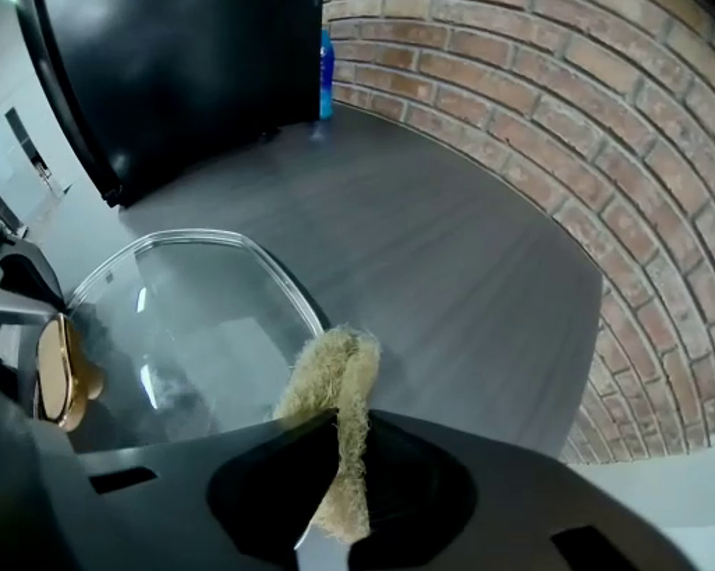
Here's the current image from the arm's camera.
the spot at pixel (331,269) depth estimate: 7.0 inches
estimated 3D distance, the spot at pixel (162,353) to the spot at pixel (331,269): 6.0 inches
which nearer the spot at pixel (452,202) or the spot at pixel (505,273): The spot at pixel (505,273)
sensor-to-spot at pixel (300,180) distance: 9.9 inches
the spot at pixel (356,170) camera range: 10.8 inches
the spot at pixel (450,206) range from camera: 10.0 inches
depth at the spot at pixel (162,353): 4.6 inches
